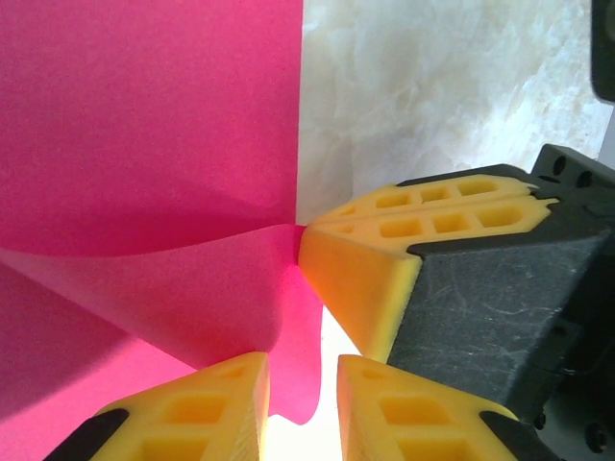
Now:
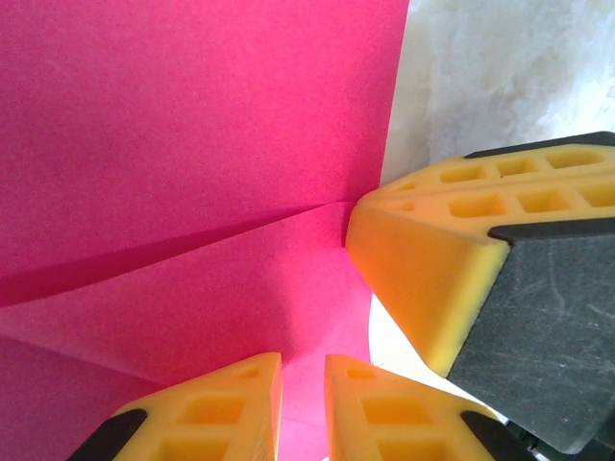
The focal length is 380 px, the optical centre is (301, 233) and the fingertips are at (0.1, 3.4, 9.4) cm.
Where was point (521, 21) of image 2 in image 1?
[417, 33]
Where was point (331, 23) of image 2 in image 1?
[232, 39]
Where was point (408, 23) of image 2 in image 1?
[307, 39]
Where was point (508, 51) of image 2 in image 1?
[408, 61]
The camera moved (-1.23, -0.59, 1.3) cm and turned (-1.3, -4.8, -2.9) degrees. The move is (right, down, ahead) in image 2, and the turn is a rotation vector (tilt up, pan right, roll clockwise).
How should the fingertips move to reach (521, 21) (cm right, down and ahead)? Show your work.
In image 1: (417, 33)
Lens distortion: small
Corrected for the turn = (417, 33) rotated by (1.3, 4.8, 2.9) degrees = (465, 23)
Shift in x = 465 - 521 = -56 px
Pixels from centre = 465 - 301 = 164 px
Depth = (focal length × move right - pixels from centre × move ahead) / shift = (380 × (-1.23) - 164 × 1.3) / (-56) = (-467.4 - 213.2) / (-56) = -680.6 / (-56) = 12.2 cm
Right of the camera ≈ 7.2 cm
Down from the camera ≈ -7.0 cm
From the fingertips = (right, down, depth) - fingertips = (7.2, -7.0, 12.2) - (0.1, 3.4, 9.4) = (7.1, -10.4, 2.8) cm
Between the fingers? no
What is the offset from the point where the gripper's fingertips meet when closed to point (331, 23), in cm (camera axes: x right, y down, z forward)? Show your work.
In image 1: (232, 39)
Lens distortion: small
Corrected for the turn = (232, 39) rotated by (1.3, 4.8, 2.9) degrees = (274, 28)
Shift in x = 274 - 331 = -57 px
Pixels from centre = 274 - 301 = -27 px
Depth = (focal length × move right - pixels from centre × move ahead) / shift = (380 × (-1.23) - (-27) × 1.3) / (-57) = (-467.4 - (-35.1)) / (-57) = -432.3 / (-57) = 7.6 cm
Right of the camera = (x - centre x) × depth / focal length = (331 - 301) × 7.6 / 380 = 0.6 cm
Down from the camera = (y - centre y) × depth / focal length = (23 - 233) × 7.6 / 380 = -4.2 cm
From the fingertips = (right, down, depth) - fingertips = (0.6, -4.2, 7.6) - (0.1, 3.4, 9.4) = (0.5, -7.6, -1.8) cm
Between the fingers? no
